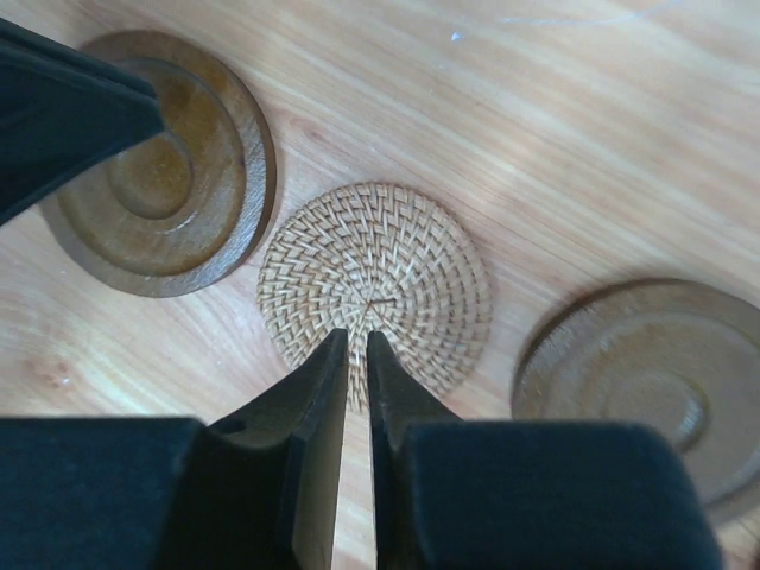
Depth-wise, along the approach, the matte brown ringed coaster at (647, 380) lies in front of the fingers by 5 mm.
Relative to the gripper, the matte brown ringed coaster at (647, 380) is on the right.
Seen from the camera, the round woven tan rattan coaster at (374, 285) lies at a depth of 192 mm.
